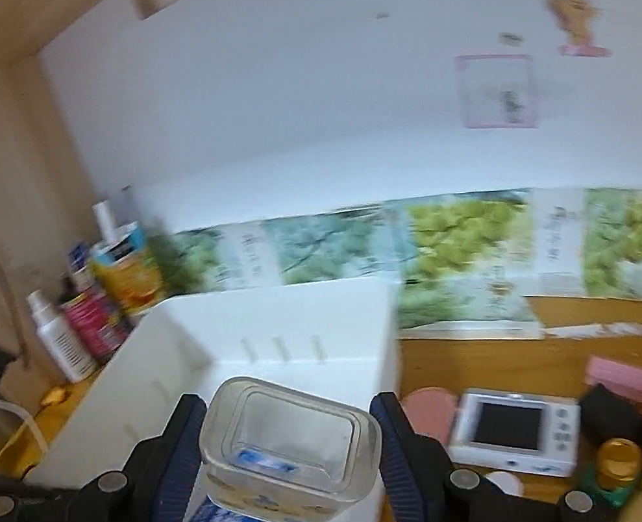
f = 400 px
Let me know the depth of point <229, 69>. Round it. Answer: 0.39 metres
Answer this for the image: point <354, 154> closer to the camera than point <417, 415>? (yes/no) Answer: No
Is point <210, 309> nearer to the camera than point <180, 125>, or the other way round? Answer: Point <210, 309>
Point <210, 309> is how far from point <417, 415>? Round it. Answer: 0.22 metres
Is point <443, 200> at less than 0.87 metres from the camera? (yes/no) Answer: Yes
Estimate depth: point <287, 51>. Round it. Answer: 0.37 metres
